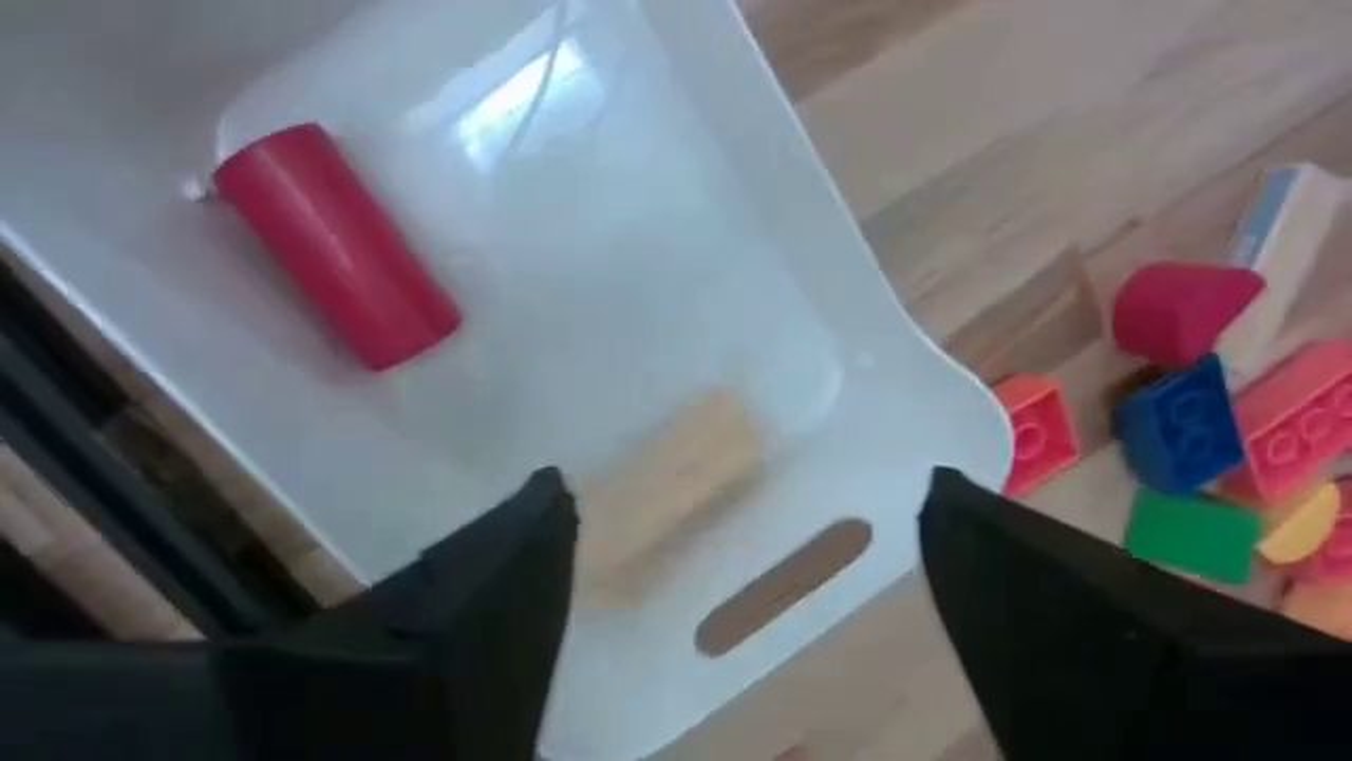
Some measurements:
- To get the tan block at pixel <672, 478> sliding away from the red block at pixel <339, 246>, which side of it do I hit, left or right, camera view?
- left
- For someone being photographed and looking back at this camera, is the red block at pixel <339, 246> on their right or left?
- right
